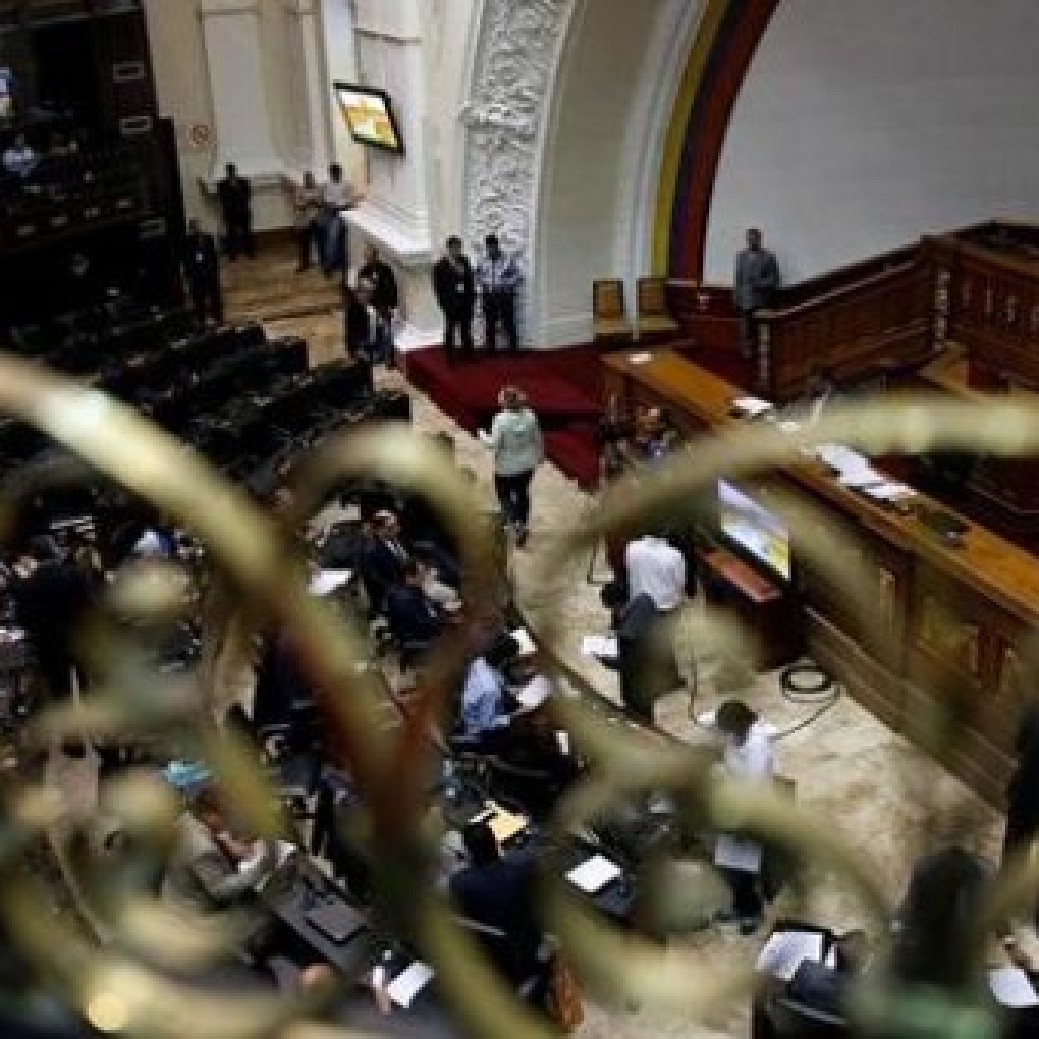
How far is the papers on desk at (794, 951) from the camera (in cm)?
591.4
